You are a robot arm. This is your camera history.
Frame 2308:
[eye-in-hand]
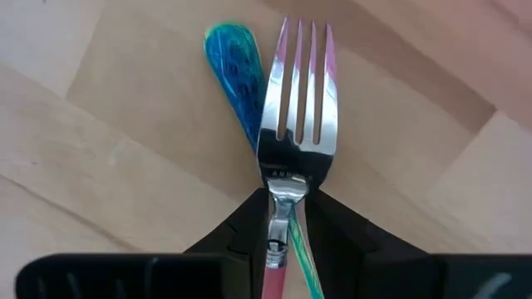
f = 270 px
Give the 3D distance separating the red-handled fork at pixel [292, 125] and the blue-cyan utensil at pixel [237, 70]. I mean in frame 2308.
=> about 0.028 metres
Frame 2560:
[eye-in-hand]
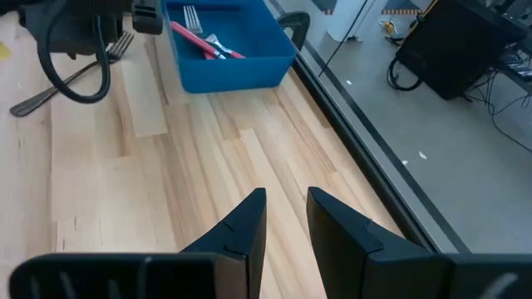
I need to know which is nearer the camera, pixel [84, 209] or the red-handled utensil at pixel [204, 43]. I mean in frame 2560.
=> pixel [84, 209]
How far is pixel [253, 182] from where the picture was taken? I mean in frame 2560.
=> about 0.352 metres
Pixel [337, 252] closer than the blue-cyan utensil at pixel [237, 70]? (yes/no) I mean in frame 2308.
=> yes
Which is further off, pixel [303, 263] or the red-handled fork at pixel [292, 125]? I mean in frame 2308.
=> pixel [303, 263]
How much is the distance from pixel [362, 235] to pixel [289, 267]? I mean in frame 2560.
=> about 0.255 metres
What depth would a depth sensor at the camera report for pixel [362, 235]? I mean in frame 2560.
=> about 0.067 metres
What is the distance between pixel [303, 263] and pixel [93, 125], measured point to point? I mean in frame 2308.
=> about 0.108 metres
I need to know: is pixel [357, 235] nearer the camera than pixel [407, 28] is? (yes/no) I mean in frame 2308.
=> yes
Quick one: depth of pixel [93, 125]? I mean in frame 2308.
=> about 0.110 metres
